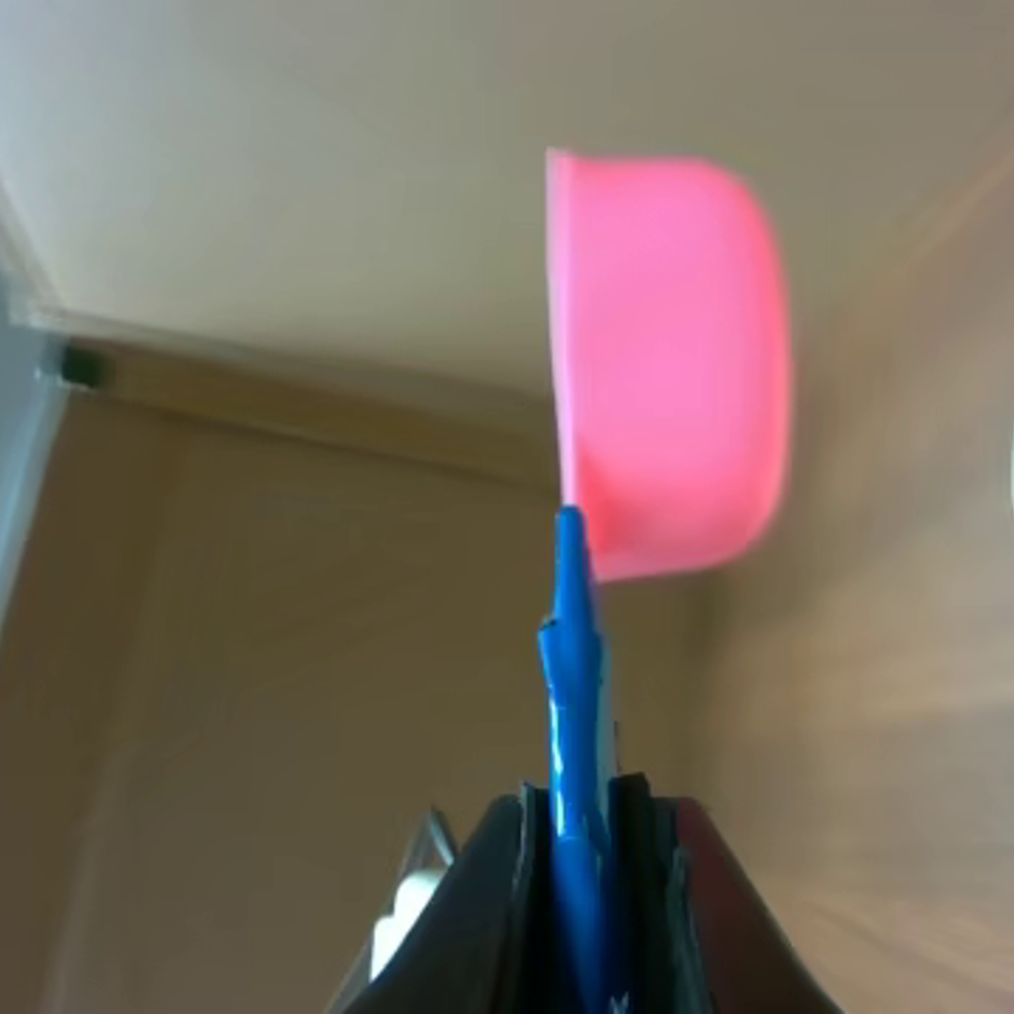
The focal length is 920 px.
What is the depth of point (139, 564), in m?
0.958
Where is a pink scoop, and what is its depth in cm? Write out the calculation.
Pixel: (663, 266)
Endpoints: (660, 158), (682, 569)
Size in the image = sqrt((682 - 660)^2 + (569 - 158)^2) = 412 px
Real size ≈ 6.4 cm
Depth = focal length * real size / size in the image = 920 * 6.4 / 412 = 14.3 cm
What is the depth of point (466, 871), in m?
0.074
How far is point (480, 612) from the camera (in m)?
1.022
